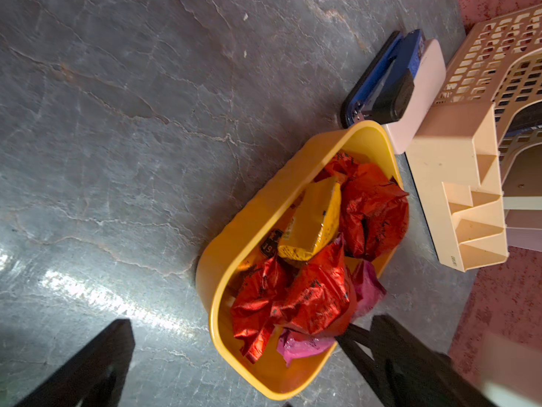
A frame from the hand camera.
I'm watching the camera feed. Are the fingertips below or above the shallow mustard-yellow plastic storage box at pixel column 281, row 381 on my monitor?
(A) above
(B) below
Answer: A
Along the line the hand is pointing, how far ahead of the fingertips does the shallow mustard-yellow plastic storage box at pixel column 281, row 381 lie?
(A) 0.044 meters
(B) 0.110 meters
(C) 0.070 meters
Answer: C
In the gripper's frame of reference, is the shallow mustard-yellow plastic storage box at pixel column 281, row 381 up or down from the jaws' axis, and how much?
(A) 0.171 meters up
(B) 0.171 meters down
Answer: B
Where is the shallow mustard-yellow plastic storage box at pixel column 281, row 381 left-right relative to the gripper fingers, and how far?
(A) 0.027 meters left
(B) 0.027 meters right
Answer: B
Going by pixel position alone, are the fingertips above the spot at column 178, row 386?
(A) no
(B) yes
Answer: B
